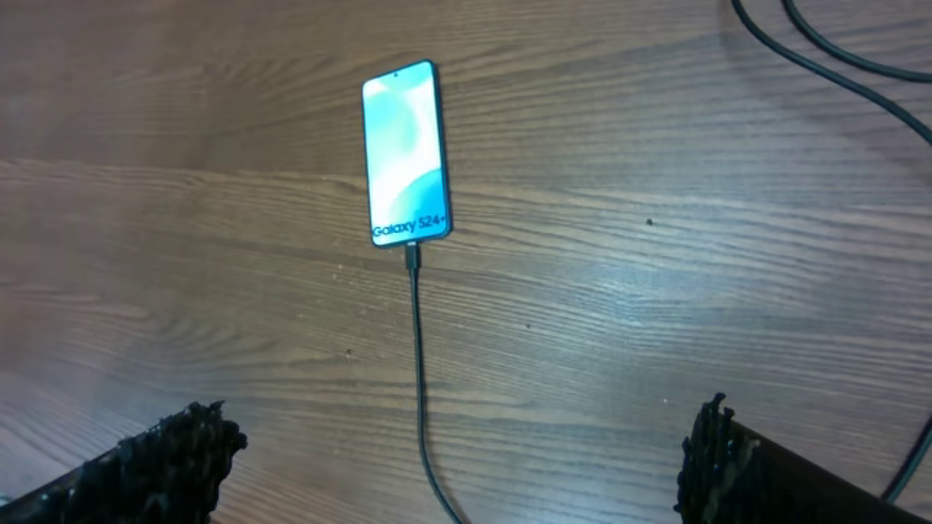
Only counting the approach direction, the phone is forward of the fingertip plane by 35.5 centimeters.
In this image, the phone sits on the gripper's left.
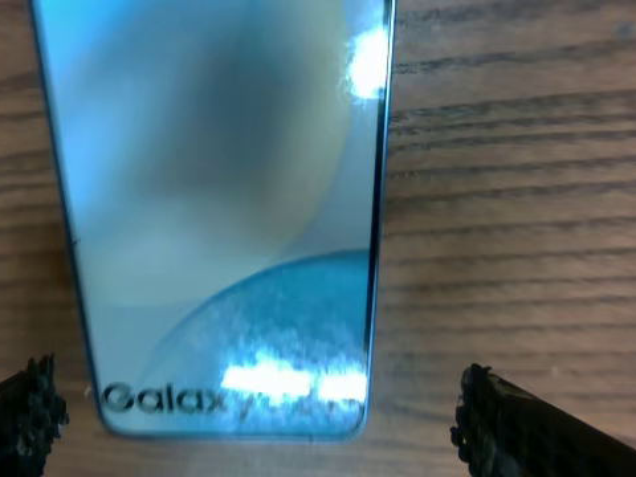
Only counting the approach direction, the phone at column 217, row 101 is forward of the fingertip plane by 2.7 centimeters.
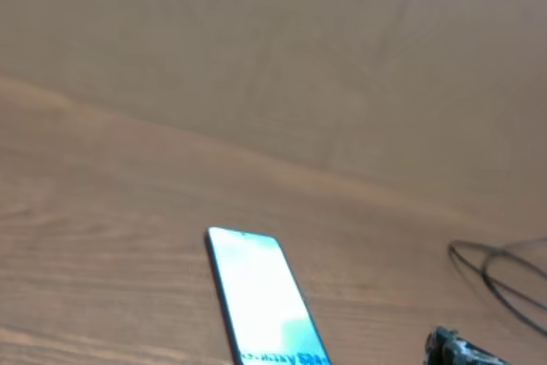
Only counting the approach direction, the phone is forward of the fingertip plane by 18.9 centimeters.
